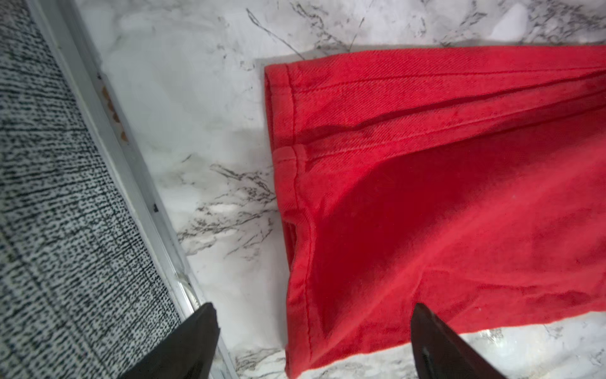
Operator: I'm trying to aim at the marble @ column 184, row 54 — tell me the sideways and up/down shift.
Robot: left by 2.9 in, up by 3.9 in
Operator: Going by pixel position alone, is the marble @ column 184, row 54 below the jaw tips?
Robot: no
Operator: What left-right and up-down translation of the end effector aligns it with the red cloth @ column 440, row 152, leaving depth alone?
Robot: right by 3.6 in, up by 1.8 in
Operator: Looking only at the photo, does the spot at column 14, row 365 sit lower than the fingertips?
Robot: yes
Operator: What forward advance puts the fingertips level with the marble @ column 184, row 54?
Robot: about 3.2 in
